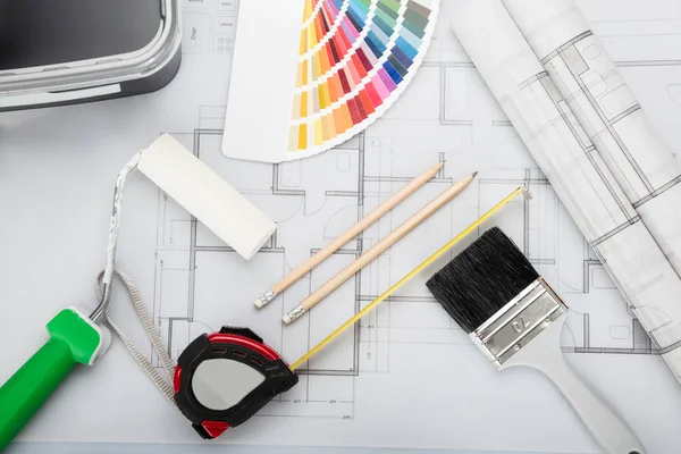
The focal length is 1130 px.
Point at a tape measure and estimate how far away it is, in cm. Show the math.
Position in the image: (228, 379)
Endpoints: (177, 404), (279, 355)
Apparent size = sqrt((279 - 177)^2 + (404 - 355)^2) = 113 px
True size ≈ 8.5 cm
Depth = focal length * true size / apparent size = 1130 * 8.5 / 113 = 85.0 cm
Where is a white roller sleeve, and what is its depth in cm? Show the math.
Position in the image: (207, 195)
Endpoints: (149, 148), (263, 243)
Apparent size = sqrt((263 - 149)^2 + (243 - 148)^2) = 148 px
True size ≈ 11.5 cm
Depth = focal length * true size / apparent size = 1130 * 11.5 / 148 = 87.8 cm
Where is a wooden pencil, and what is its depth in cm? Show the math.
Position in the image: (380, 247)
Endpoints: (285, 322), (476, 173)
Apparent size = sqrt((476 - 285)^2 + (322 - 173)^2) = 242 px
True size ≈ 18.8 cm
Depth = focal length * true size / apparent size = 1130 * 18.8 / 242 = 87.8 cm
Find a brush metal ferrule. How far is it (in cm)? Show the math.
Position in the image: (519, 322)
Endpoints: (484, 351), (555, 293)
Apparent size = sqrt((555 - 484)^2 + (351 - 293)^2) = 92 px
True size ≈ 7.0 cm
Depth = focal length * true size / apparent size = 1130 * 7.0 / 92 = 86.0 cm
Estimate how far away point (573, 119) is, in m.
0.877
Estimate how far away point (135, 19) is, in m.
0.832
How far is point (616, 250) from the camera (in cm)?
86.4
